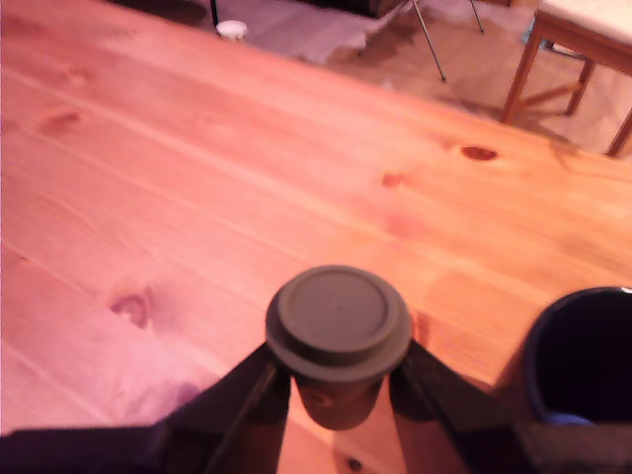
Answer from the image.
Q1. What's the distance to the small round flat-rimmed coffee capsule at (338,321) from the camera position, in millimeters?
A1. 105 mm

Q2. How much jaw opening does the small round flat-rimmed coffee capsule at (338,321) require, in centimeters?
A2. 3.6 cm

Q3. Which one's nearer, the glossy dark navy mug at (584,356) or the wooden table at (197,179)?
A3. the glossy dark navy mug

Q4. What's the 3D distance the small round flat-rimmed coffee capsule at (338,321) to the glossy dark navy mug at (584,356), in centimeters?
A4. 13.3 cm

